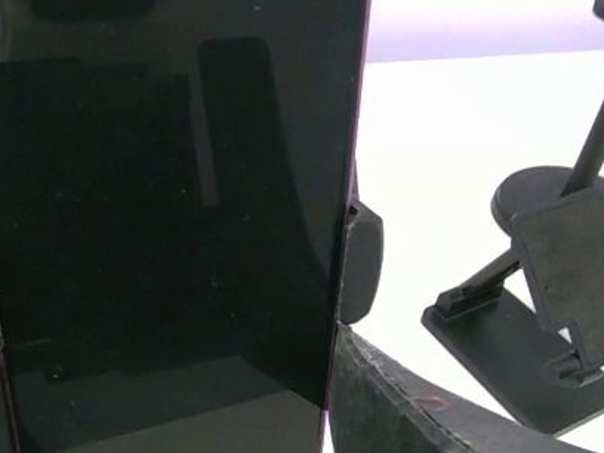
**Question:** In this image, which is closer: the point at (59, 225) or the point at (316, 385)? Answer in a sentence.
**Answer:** Comparing how far the point at (59, 225) and the point at (316, 385) are from the camera, the nearer is the point at (59, 225).

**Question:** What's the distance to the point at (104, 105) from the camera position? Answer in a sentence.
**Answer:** Measured from the camera, the point at (104, 105) is 104 millimeters away.

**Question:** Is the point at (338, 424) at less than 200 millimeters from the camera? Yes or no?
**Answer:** yes

